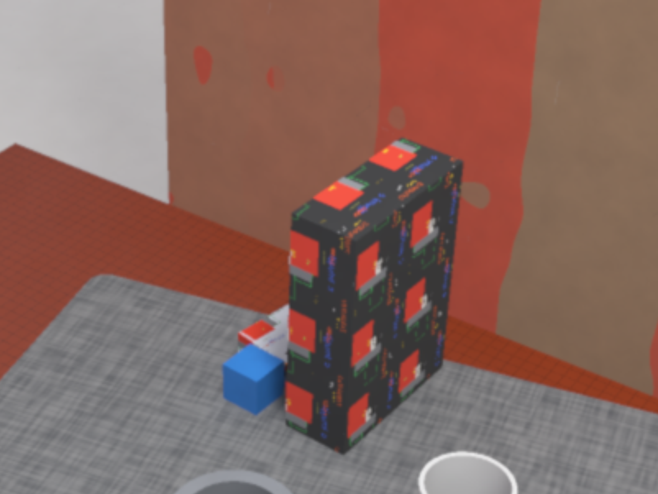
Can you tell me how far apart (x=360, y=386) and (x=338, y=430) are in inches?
1.68

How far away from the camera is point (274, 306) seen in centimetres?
139.1

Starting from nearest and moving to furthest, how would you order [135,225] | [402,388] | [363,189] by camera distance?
[363,189] → [402,388] → [135,225]

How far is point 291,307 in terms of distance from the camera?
1.175 m

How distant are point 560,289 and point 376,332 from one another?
1.735ft

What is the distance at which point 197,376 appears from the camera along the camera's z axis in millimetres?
1296

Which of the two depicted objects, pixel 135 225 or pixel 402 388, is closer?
pixel 402 388

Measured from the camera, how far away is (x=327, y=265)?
1.129 metres

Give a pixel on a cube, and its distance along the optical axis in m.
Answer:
(253, 379), 1.237 m

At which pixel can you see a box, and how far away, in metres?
[370,291], 1.147 metres

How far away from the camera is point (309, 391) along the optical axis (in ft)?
3.961

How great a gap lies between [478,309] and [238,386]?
553 millimetres

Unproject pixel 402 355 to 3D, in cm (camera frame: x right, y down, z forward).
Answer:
(6.2, 9.1, 124.1)

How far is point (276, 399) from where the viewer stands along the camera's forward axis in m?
1.274

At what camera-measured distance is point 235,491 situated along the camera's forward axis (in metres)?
1.125

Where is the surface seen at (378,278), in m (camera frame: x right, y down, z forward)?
(0.038, 0.024, 1.151)

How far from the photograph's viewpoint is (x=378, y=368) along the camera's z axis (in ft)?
3.971

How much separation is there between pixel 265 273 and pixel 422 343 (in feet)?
0.750
